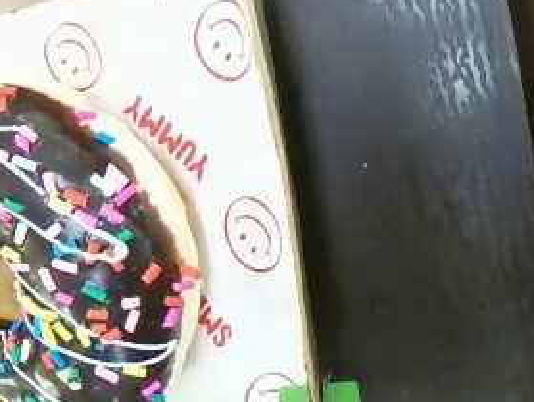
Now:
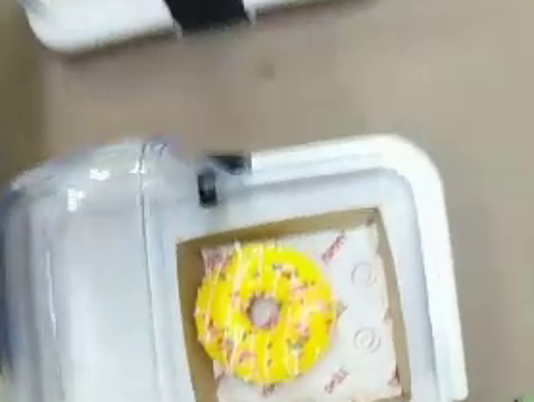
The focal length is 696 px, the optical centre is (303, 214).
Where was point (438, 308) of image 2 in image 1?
out of view
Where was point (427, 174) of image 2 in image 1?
out of view
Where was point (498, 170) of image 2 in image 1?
out of view
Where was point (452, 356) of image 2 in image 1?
out of view
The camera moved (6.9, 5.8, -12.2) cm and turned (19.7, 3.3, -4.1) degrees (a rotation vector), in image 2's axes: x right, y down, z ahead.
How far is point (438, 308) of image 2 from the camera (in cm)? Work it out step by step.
Same point in image 1: out of view, so can't triangulate
Estimated depth ≈ 44.6 cm
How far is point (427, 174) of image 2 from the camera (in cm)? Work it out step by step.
Same point in image 1: out of view, so can't triangulate
Estimated depth ≈ 45.7 cm
